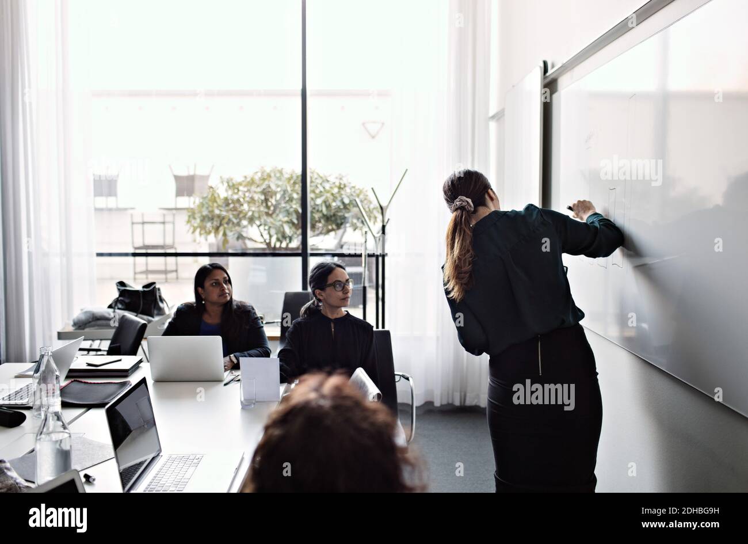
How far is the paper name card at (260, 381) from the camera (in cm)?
252.3
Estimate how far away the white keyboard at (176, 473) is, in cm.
186.9
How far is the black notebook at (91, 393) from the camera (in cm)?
268.9
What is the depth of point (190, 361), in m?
2.840
